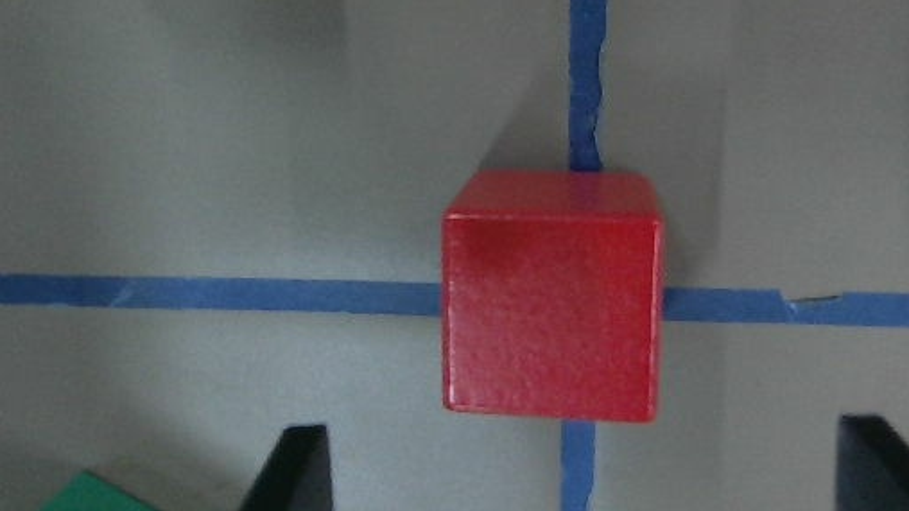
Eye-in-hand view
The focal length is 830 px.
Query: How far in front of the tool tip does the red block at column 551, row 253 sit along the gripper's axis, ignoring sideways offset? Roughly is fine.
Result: 1 inch
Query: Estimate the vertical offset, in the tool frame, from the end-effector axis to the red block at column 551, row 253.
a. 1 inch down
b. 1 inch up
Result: b
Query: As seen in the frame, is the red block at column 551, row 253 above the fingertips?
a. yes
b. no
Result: a
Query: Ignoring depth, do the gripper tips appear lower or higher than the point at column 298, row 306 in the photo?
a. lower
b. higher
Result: a
